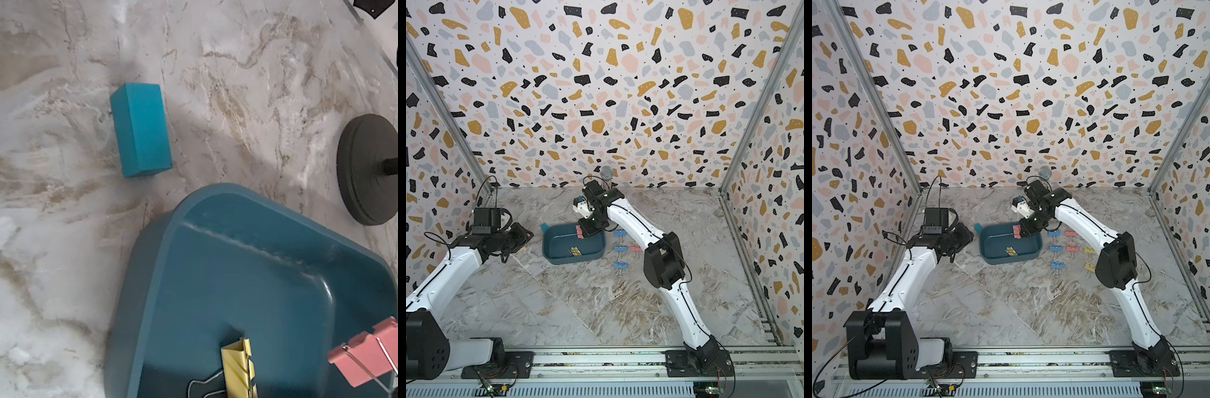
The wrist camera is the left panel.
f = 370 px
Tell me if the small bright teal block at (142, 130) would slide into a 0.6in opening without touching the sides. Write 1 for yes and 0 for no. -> 0
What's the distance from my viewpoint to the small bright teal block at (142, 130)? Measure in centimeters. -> About 22.7cm.
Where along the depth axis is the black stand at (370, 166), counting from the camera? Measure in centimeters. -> About 38.5cm.
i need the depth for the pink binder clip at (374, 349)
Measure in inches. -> About 8.2in.
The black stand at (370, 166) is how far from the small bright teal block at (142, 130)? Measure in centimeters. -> About 26.5cm.
